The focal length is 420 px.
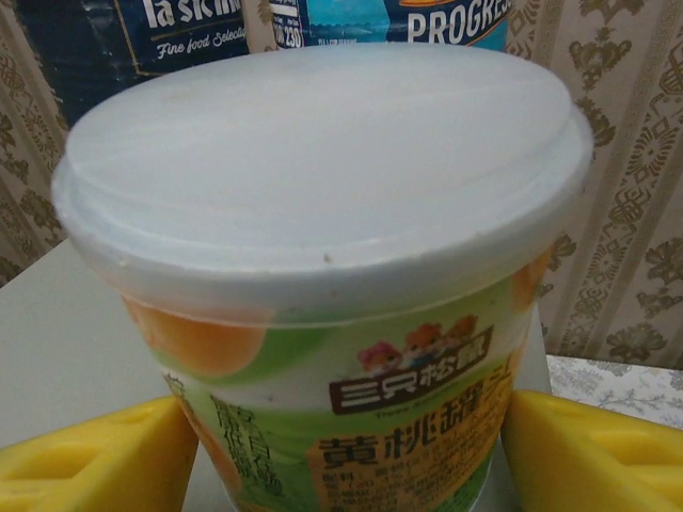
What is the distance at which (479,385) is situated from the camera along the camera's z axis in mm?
64

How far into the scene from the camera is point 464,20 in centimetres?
11.8

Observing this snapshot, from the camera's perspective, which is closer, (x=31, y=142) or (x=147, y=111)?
(x=147, y=111)

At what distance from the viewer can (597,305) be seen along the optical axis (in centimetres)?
51.3

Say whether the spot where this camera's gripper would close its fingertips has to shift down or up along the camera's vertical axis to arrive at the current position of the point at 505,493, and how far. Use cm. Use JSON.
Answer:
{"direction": "down", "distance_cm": 2.1}

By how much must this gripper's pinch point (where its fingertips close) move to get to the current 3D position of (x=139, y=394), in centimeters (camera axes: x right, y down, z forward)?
(-6.4, 0.6, 3.2)

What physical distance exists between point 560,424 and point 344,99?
0.068 meters

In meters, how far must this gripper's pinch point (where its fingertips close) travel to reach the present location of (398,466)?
0.026

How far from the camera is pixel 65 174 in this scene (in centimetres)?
5.7

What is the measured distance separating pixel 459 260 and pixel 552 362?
57.9cm

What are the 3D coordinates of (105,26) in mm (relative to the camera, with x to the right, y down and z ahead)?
(-71, -68, 122)

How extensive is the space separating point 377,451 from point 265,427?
1.8cm

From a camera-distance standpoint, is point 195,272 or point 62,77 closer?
point 195,272

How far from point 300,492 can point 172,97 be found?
0.075m

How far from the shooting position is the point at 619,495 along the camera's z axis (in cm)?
5.6

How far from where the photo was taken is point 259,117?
0.223 ft

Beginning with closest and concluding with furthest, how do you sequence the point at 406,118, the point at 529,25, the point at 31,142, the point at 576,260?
the point at 406,118 < the point at 529,25 < the point at 576,260 < the point at 31,142

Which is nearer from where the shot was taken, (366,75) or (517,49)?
(366,75)

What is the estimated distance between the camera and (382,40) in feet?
0.384

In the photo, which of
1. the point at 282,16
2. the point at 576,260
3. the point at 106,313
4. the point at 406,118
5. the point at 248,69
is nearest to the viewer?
the point at 406,118

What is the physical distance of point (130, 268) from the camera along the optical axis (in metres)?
0.047

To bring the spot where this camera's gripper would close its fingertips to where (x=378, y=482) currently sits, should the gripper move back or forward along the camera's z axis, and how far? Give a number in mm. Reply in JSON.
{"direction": "back", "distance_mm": 23}

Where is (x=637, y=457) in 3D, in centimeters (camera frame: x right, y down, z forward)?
(5.0, 3.5, 7.1)

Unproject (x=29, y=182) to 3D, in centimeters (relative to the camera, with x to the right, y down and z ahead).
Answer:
(-45.4, -10.5, 59.4)

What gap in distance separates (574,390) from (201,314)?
57.3 cm

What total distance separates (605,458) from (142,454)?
0.245 ft

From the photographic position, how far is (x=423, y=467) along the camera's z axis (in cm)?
7.2
